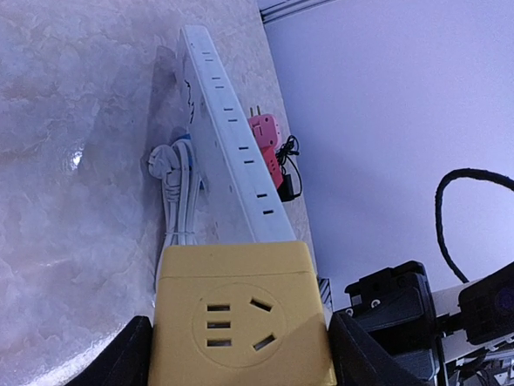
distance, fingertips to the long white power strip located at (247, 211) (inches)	4
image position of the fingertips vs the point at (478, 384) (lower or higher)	higher
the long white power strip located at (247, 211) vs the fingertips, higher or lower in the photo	higher
